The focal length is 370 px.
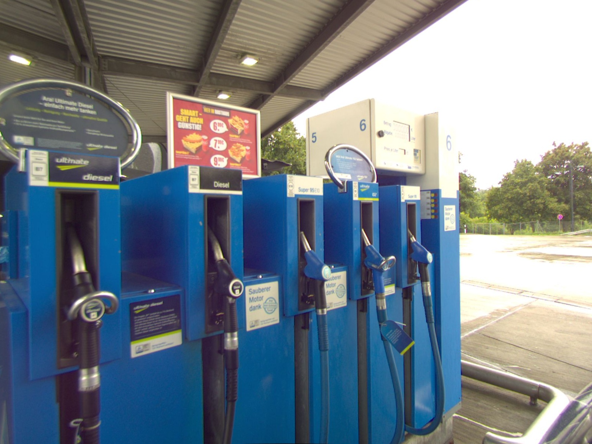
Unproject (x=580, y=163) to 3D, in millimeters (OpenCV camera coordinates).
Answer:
(37611, -7433, 49217)

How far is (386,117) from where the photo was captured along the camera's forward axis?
203cm

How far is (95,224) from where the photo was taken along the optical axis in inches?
55.3

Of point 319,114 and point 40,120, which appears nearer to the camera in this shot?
point 319,114

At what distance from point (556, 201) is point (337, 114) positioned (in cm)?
5621

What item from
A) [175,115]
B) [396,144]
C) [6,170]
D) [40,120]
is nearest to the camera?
[175,115]

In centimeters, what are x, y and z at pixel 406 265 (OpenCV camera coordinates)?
(354, 133, 1188)

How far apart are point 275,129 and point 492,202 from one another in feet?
203

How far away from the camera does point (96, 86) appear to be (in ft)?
3.24

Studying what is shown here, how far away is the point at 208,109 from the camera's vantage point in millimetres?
1545

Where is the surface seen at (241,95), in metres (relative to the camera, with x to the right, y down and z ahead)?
(-0.21, -0.46, 1.37)

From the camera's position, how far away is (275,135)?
1.61 meters

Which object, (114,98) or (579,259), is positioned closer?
(114,98)

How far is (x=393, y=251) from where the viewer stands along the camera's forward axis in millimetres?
17070

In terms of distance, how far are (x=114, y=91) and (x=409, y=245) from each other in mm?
21860

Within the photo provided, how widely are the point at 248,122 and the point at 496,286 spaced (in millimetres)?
8506

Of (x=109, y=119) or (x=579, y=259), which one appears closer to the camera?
(x=109, y=119)

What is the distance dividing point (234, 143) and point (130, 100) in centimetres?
71

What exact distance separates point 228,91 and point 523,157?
196 ft

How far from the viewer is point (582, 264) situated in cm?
1276

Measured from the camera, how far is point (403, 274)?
10.2 metres

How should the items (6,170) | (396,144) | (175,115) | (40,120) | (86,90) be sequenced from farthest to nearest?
1. (40,120)
2. (6,170)
3. (396,144)
4. (175,115)
5. (86,90)

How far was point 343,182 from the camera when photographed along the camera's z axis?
1742 mm
